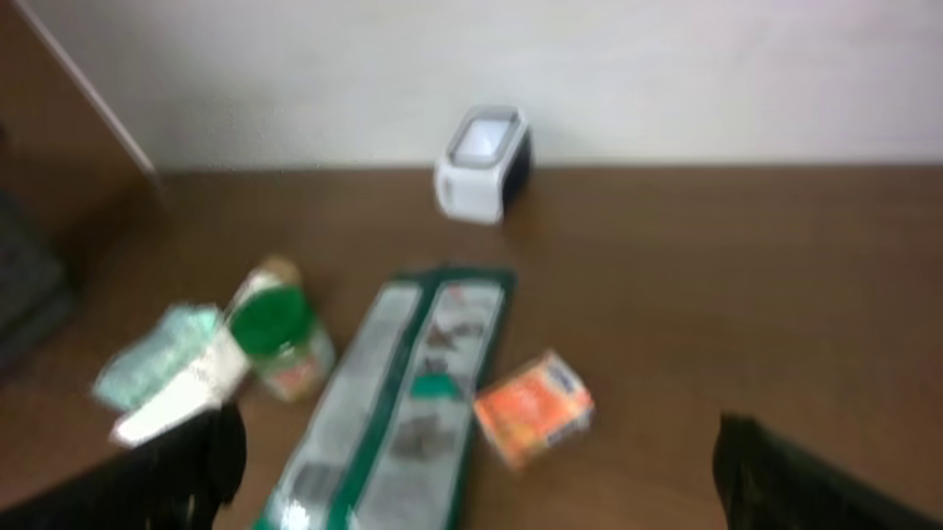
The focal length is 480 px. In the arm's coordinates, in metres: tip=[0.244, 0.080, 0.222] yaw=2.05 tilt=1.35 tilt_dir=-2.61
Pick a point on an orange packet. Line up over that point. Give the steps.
Orange packet: at (535, 407)
Going straight down, the gripper lands: below the image
Gap right in the image: about 0.004 m
Gap up in the image: about 0.151 m
Image right, in the arm's axes = (cos(yaw), sin(yaw)) = (cos(2.05), sin(2.05)) = (-0.461, 0.887)
Image up, in the arm's axes = (-sin(yaw), cos(yaw)) = (-0.887, -0.461)
Move = gap right * image right + gap up * image up = 0.004 * (-0.461, 0.887) + 0.151 * (-0.887, -0.461) = (-0.136, -0.066) m
Target = tip + move = (0.244, 0.080) + (-0.136, -0.066) = (0.108, 0.014) m
Length of the move = sqrt((-0.136)^2 + (-0.066)^2) = 0.151 m
Lined up already (within 0.02 m)? 0.151 >= 0.02, so no
